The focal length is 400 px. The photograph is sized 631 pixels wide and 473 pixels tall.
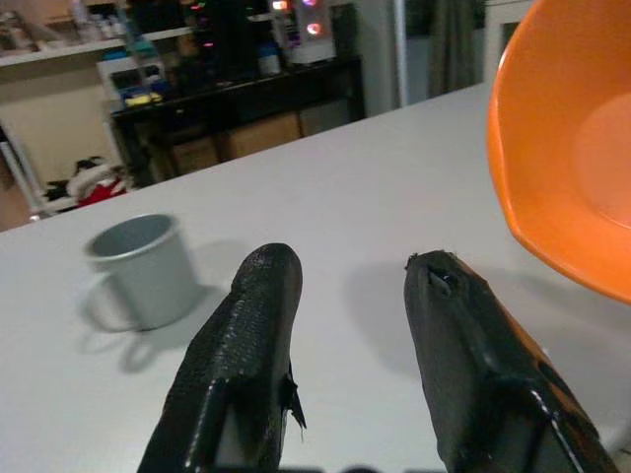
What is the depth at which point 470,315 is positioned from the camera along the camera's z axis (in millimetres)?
68

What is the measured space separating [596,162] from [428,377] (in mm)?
208

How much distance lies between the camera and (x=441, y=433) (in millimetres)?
76

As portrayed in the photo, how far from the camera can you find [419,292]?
0.288 ft

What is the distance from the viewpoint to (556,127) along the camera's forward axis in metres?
0.224

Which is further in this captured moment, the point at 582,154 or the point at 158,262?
the point at 158,262

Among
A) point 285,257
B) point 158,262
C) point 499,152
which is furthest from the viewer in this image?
point 158,262

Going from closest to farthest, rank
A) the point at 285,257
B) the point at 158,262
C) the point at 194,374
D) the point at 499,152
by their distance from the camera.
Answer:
the point at 194,374
the point at 285,257
the point at 499,152
the point at 158,262

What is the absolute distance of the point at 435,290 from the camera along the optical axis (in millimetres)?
80

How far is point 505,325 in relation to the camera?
66 mm

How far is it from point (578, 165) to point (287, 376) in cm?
22.7

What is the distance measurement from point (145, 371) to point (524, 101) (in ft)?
1.035

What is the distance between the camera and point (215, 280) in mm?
398

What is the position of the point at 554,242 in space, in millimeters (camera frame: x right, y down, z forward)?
(112, 3, 190)

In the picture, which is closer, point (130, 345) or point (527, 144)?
point (527, 144)

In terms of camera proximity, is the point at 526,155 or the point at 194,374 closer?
the point at 194,374

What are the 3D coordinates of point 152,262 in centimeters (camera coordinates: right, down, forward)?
(-13.2, 2.1, 32.0)

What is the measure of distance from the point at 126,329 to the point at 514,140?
33.3cm

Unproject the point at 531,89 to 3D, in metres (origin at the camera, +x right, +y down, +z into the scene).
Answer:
(0.117, -0.081, 0.219)

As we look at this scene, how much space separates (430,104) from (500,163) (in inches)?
30.45

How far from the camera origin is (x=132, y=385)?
11.73 inches

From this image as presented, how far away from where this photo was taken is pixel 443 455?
76 millimetres

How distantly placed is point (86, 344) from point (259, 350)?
0.356 meters
